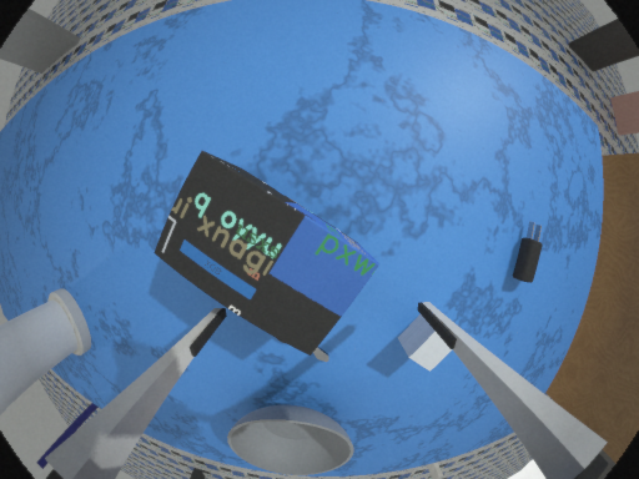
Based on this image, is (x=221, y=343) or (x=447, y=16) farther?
(x=447, y=16)

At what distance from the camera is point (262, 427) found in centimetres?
17.5

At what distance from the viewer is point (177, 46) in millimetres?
126

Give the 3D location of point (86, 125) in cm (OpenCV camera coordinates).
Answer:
(-24.5, -12.0, 13.2)

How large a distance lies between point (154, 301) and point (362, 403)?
0.685 ft

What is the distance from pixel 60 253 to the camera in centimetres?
15.2

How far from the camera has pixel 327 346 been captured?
0.541 feet

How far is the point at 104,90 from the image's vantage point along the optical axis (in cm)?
12.7

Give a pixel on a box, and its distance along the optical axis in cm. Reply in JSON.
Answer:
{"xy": [262, 253], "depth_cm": 9.4}

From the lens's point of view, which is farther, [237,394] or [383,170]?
[237,394]

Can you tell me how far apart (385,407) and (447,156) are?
0.23 meters

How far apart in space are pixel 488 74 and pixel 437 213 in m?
0.15

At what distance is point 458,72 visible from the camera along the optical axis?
13.3 cm

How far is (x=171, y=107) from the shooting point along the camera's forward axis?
13.6 centimetres

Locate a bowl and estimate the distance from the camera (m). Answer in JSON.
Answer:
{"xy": [291, 440], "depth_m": 0.179}

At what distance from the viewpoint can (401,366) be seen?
0.556 ft

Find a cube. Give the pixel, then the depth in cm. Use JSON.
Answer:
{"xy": [423, 343], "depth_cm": 13.6}

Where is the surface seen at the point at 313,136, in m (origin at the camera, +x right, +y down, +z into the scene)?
(-0.004, -0.068, 0.142)

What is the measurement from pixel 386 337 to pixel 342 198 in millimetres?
110

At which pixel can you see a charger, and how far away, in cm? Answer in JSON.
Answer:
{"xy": [528, 255], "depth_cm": 14.1}

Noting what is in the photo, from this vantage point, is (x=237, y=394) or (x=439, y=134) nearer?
(x=439, y=134)
